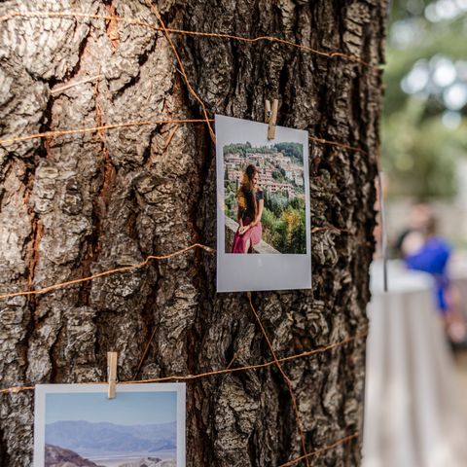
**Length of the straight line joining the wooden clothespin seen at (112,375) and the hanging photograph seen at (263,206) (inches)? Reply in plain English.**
The estimated distance from the hanging photograph seen at (263,206) to the wooden clothespin seen at (112,375) is 5.8 inches.

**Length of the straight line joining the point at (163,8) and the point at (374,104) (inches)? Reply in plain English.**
The estimated distance from the point at (374,104) to the point at (163,8) is 7.7 inches.

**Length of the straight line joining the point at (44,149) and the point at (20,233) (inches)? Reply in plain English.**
The estimated distance from the point at (20,233) to the point at (44,149) is 2.2 inches.

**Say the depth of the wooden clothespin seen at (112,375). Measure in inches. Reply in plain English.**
The wooden clothespin seen at (112,375) sits 23.9 inches from the camera.

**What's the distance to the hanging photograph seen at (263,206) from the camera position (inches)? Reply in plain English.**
The hanging photograph seen at (263,206) sits 25.2 inches from the camera.

